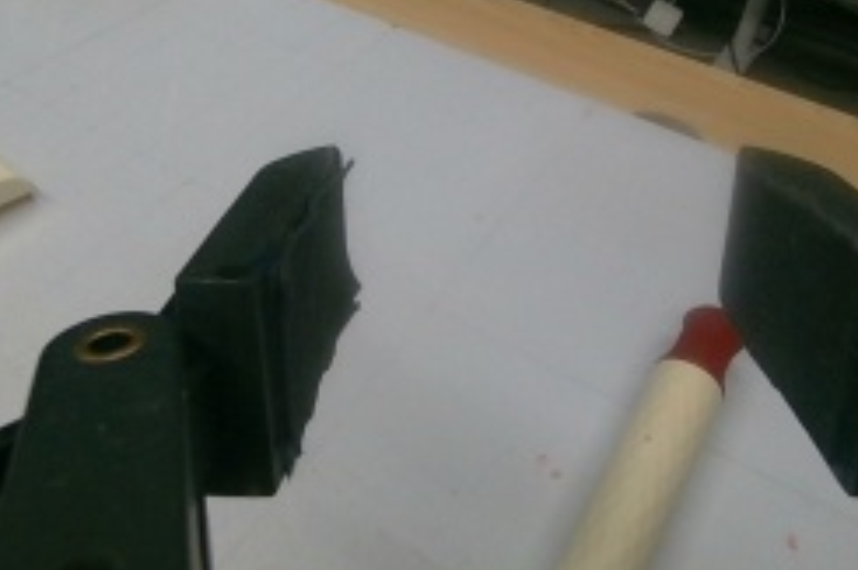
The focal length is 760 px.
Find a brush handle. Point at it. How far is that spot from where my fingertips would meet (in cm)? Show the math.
Where the fingertips would meet: pixel (535, 225), depth ≈ 11.2 cm
Brush handle: pixel (642, 459), depth ≈ 21.8 cm
Ahead = object depth − fingertip depth = 21.8 − 11.2 = 10.6 cm
Right of the fingertips ≈ 3.9 cm
Down from the fingertips ≈ 7.4 cm
Total distance = √(ahead² + right² + down²) = √(10.6² + 3.9² + 7.4²) = 13.5 cm
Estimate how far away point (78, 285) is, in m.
0.274
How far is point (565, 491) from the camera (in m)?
0.229
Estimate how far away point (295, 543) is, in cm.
21.3
